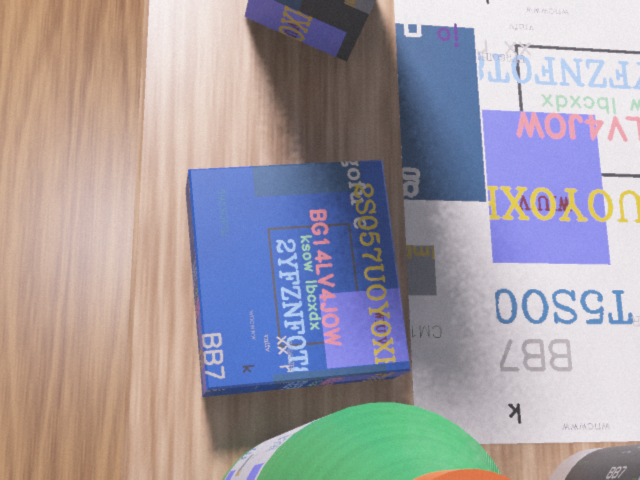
The distance separating the box located at x=294, y=276 and the spot at x=266, y=225 is roughly 21 mm.
As the crow flies, the spot at x=590, y=282 to the spot at x=506, y=336 is 44 mm.
The spot at x=453, y=358 has a depth from the camera of 373 mm.
Measured from the camera, the spot at x=513, y=445 is 368 mm away.
The z-distance from the camera to the spot at x=335, y=304 is 343 mm.
In this image, the depth of the spot at x=266, y=225 is roughly 345 mm.
The box located at x=294, y=276 has a depth from the camera of 343 mm.
In camera coordinates, the spot at x=27, y=212 has a depth of 1080 mm.
